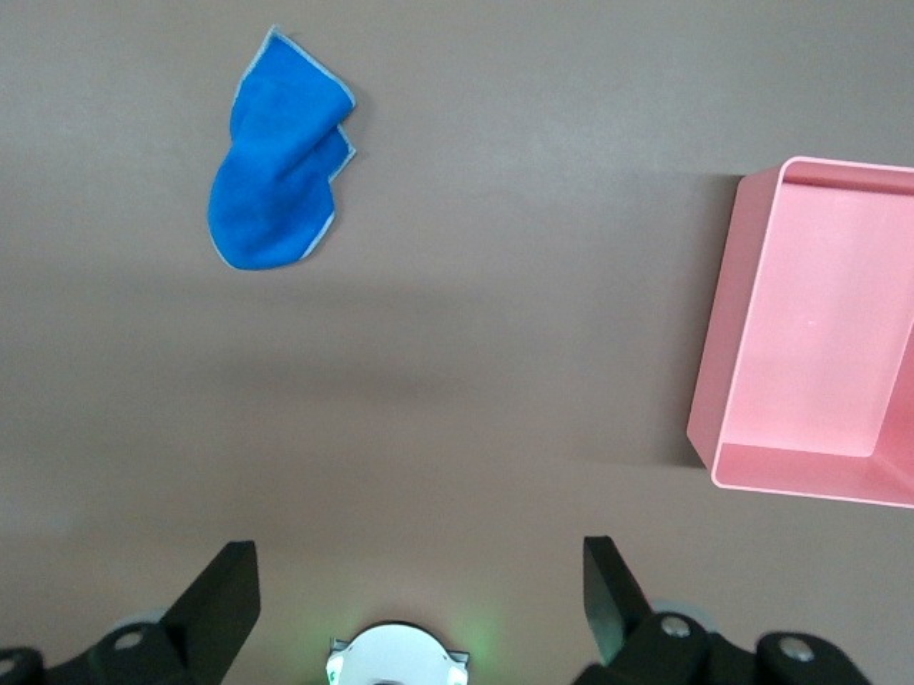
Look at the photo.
Compared to 0.18m, is the blue cloth wider?
(A) Yes
(B) No

B

What's the physical length of the blue cloth?
(A) 0.231m
(B) 0.492m

A

Work out how far the blue cloth at (279,179) is from the pink bin at (713,358).
(A) 0.805m
(B) 0.487m

B

